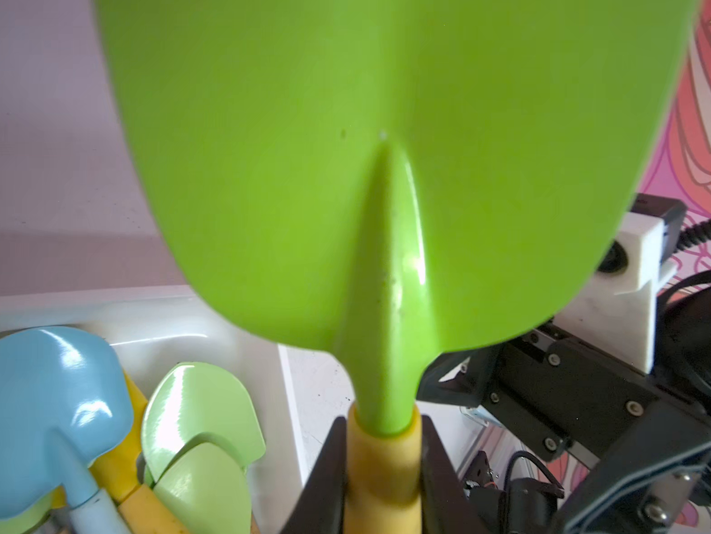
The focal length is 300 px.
**Length of the straight line joining the surface at (623, 450) and the surface at (28, 178)? Tell me briefly.**
Somewhere around 372 millimetres.

**Of the two, the surface at (28, 178) and the surface at (36, 460), which is closest to the camera? Tell me briefly.**
Should be the surface at (36, 460).

**What's the range from the camera to the surface at (78, 250)? Tell me briefly.**
Approximately 234 millimetres.

**Which one's further back, the surface at (623, 450) or the surface at (457, 418)? Tell me briefly.**
That's the surface at (457, 418).

**Between the surface at (39, 216) and the surface at (593, 382), which is at greater depth? Tell me briefly.**
the surface at (39, 216)

**The surface at (457, 418) to the surface at (78, 250), how far? Tell me briefly.**
Roughly 534 millimetres.

